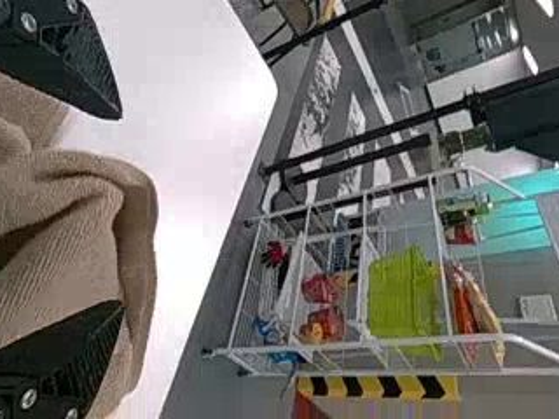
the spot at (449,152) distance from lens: 992.6cm
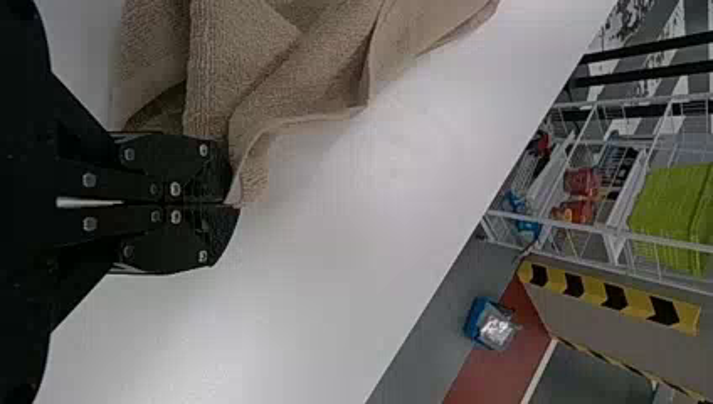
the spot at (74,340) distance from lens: 21.8cm
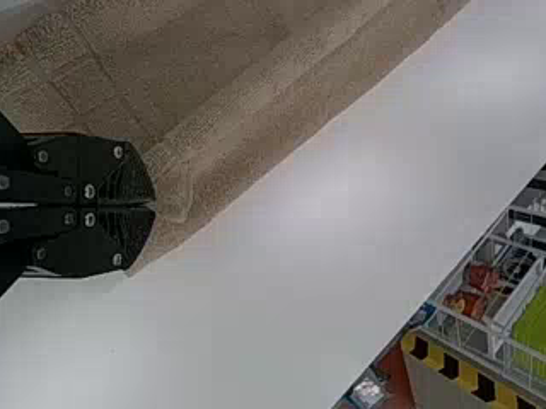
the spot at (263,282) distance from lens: 36.9cm
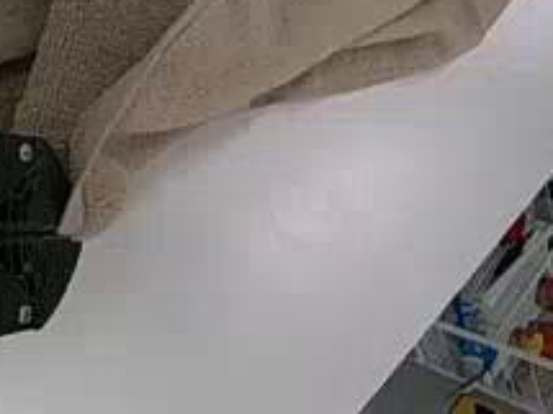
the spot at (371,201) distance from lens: 40.9cm
